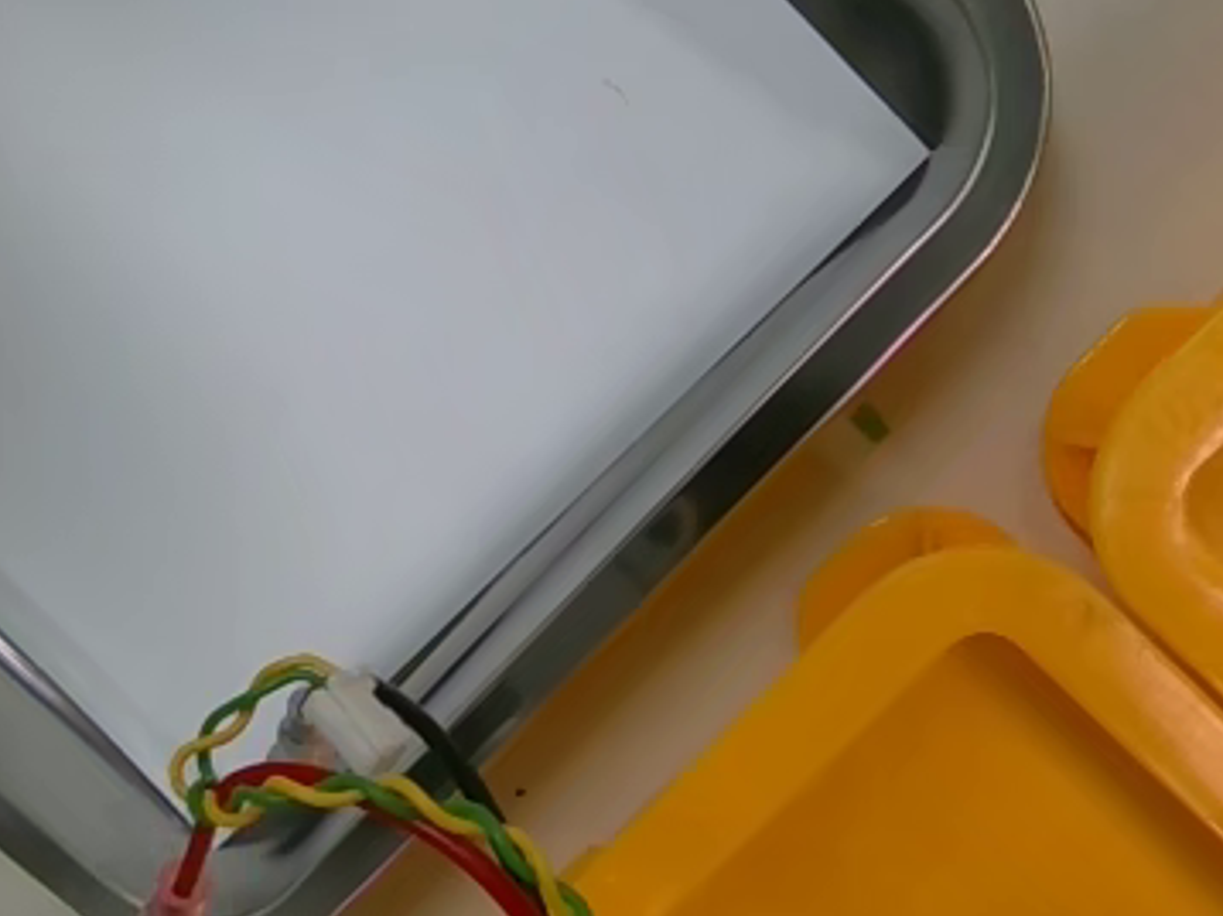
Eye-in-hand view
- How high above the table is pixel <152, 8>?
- Approximately 0.0 centimetres
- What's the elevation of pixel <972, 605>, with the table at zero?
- Approximately 6.7 centimetres
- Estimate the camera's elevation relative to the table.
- Approximately 27.8 centimetres
